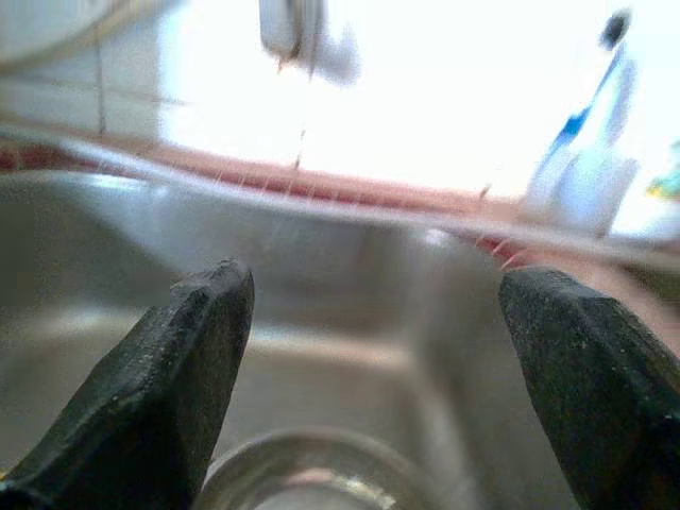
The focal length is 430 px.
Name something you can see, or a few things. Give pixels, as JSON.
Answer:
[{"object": "glass", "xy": [309, 474]}]

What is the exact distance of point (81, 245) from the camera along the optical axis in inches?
14.19

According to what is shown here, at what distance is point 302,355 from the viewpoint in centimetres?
40.3

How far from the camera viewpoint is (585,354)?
0.069m

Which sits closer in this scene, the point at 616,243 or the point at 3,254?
the point at 3,254

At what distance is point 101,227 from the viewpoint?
14.18 inches

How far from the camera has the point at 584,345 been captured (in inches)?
2.74

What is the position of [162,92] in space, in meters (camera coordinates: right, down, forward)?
(-0.168, -0.149, 0.402)

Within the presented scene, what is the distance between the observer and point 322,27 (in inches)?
15.05

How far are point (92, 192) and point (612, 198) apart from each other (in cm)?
42.7

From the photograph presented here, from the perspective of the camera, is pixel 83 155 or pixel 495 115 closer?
pixel 83 155

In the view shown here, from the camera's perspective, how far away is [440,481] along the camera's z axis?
1.006 feet

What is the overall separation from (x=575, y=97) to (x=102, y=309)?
1.413ft

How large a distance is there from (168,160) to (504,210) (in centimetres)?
31.2

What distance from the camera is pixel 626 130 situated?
14.89 inches

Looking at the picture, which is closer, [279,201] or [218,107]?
[279,201]

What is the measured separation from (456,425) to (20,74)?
1.598 ft

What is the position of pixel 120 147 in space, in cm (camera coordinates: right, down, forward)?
(-19.3, -9.1, 37.6)
